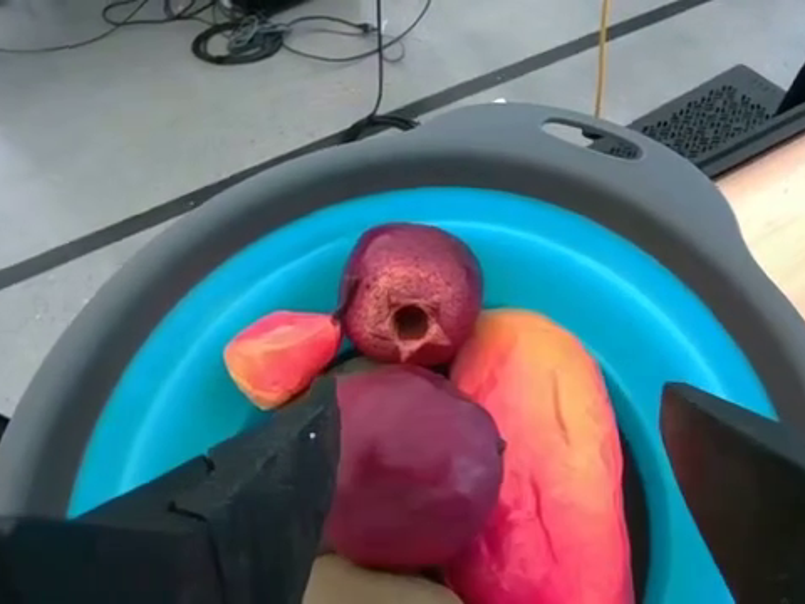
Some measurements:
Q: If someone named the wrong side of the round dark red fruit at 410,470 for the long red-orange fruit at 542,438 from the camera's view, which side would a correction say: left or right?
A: right
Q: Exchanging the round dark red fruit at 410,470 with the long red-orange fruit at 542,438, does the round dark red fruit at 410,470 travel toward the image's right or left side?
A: right
